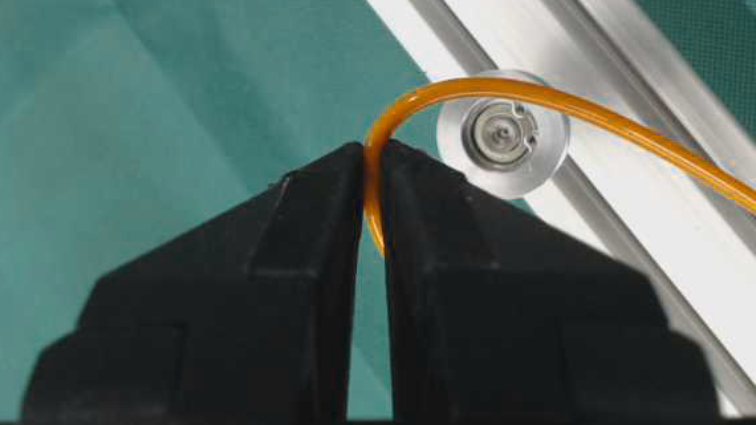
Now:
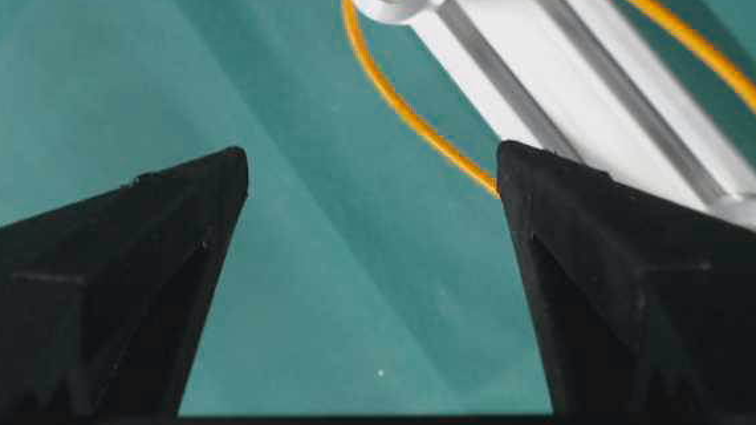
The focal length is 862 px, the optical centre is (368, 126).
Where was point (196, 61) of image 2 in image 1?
[219, 183]
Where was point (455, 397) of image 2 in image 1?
out of view
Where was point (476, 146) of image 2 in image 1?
hidden
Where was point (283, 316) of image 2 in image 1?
out of view
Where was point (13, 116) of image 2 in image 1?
out of view
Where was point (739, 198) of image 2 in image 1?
out of view
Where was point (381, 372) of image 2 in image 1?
out of view
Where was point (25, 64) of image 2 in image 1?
[11, 175]
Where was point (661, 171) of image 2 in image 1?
out of view
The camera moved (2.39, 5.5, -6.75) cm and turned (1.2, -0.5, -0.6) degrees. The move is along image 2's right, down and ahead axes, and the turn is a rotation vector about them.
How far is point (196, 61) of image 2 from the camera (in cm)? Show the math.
In image 1: (219, 183)
Lens distortion: small
Corrected for the turn = (219, 183) rotated by (-1.2, 0.5, 0.6) degrees = (226, 200)
Disparity in y = 200 − 61 = 139 px
Pixels from centre = 200 − 126 = 74 px
Depth = (focal length × move down − pixels from centre × move ahead) / disparity = (862 × 5.5 − 74 × (-6.75)) / 139 = (4741 − (-499.5)) / 139 = 5240.5 / 139 = 37.7 cm
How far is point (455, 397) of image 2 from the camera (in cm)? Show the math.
In image 1: out of view, so can't triangulate
Estimated depth ≈ 34.7 cm
